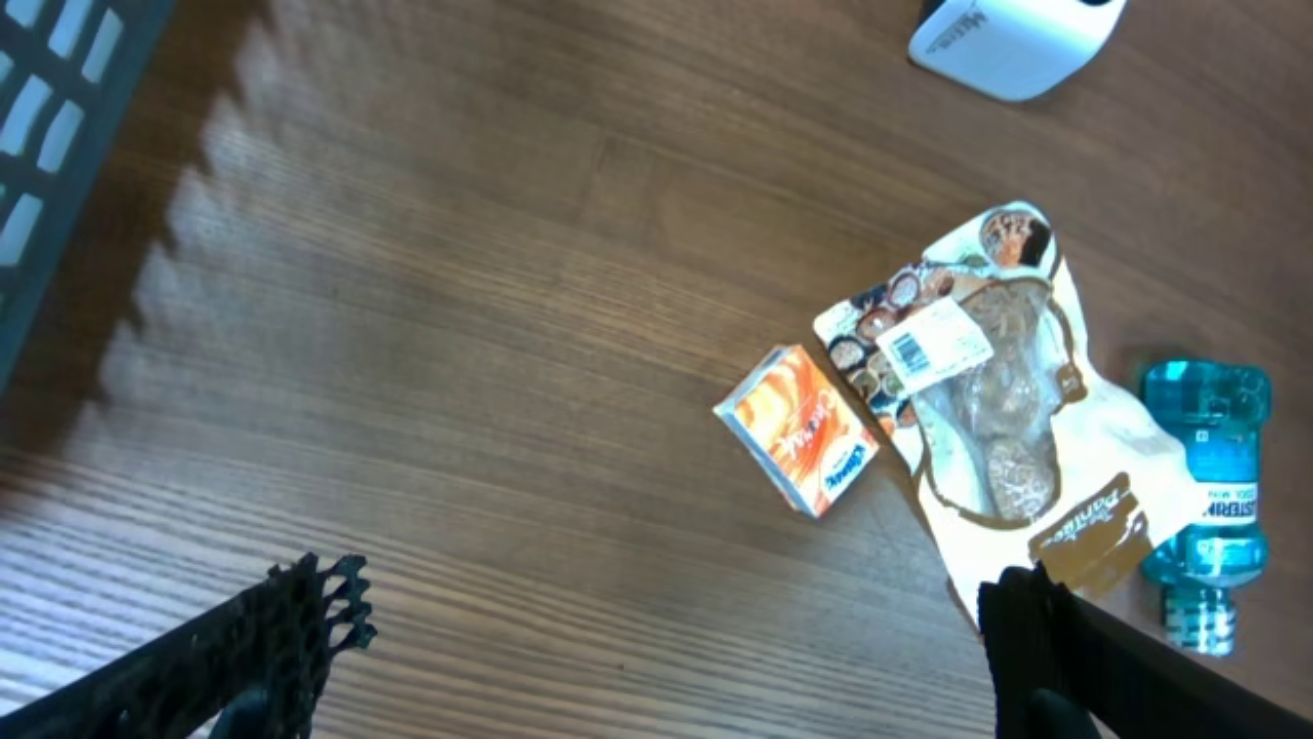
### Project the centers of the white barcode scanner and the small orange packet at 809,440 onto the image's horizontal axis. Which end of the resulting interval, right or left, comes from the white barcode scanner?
right

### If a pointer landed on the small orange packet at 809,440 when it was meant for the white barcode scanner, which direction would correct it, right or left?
right

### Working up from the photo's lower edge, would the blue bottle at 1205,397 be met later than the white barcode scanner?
no

